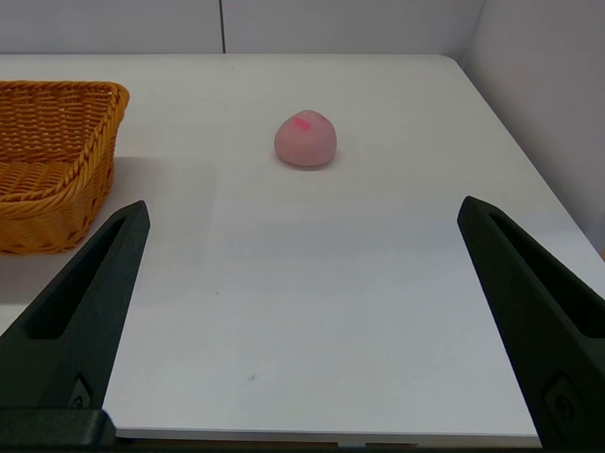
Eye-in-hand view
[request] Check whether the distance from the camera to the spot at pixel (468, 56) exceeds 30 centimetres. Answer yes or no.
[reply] Yes
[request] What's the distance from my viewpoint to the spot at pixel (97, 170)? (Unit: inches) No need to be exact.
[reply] 12
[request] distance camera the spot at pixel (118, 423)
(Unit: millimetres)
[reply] 224
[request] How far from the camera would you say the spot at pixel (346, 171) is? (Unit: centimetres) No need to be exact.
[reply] 42
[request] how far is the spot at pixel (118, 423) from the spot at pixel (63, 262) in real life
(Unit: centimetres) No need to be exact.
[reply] 15
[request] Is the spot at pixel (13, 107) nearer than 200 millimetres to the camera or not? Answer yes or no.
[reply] No
